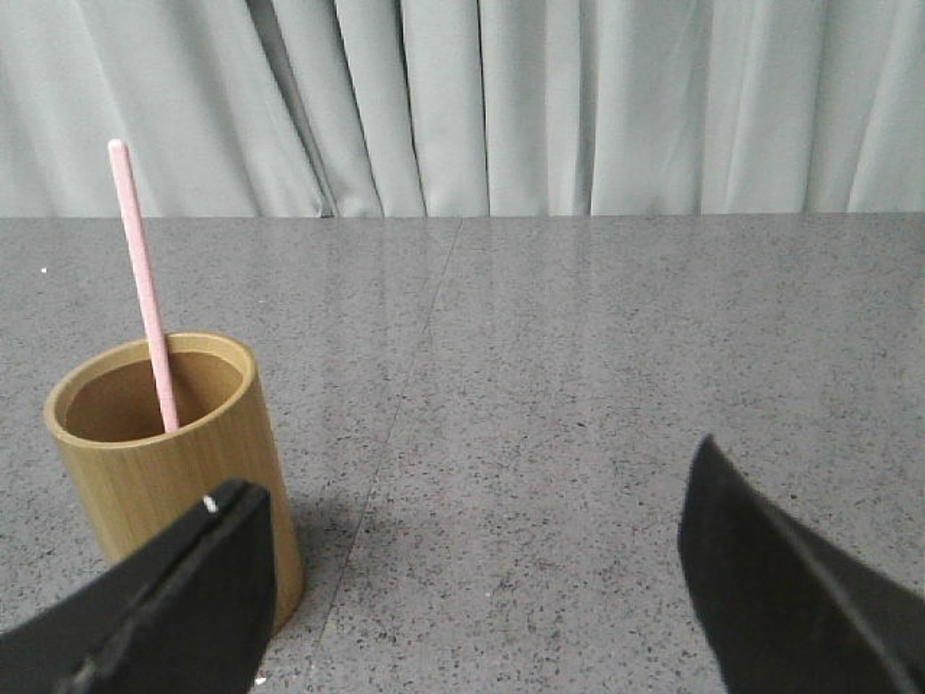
the cup horizontal offset from tool tip ... 122 mm to the left
the cup distance along gripper axis ... 131 mm
